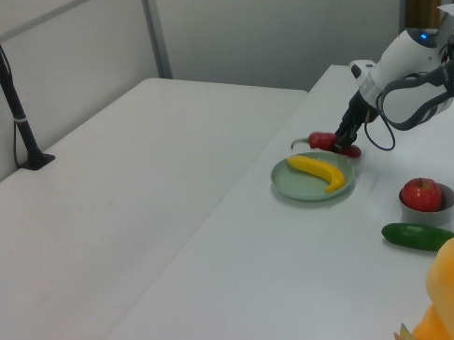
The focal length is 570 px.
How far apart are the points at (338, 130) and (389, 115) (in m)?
0.29
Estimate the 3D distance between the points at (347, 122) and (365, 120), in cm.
5.2
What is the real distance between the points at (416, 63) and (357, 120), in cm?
20.0
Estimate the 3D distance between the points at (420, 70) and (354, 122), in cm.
20.3
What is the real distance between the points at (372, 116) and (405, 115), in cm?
19.0
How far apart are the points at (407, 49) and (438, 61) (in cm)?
7.1
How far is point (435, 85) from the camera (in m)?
1.06
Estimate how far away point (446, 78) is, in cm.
105.0
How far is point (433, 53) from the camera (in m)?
1.16
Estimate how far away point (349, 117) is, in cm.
133.3
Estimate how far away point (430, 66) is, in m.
1.16
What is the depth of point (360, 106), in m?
1.28
